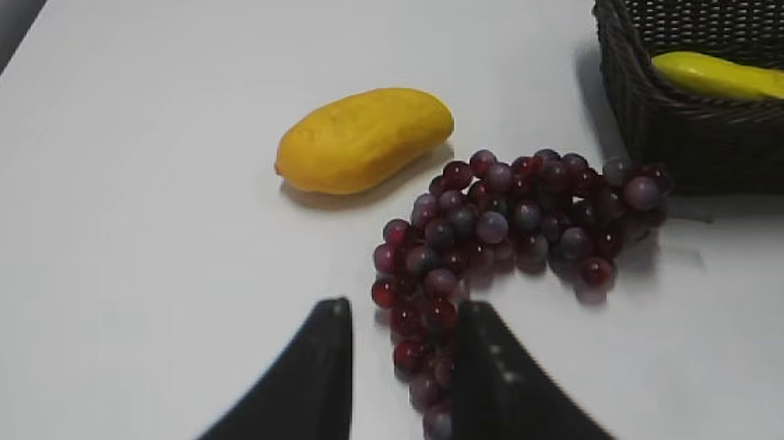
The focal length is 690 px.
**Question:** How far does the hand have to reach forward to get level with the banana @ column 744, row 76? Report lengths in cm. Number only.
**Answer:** 36.8

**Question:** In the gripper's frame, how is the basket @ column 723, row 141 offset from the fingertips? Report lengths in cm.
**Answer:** 19.2 right, 5.6 down and 28.5 forward

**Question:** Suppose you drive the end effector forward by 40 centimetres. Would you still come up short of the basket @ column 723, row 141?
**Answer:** no

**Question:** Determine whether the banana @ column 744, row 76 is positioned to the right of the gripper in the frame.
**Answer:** yes

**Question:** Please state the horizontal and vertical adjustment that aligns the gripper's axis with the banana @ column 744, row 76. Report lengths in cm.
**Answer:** 24.0 right and 3.7 down

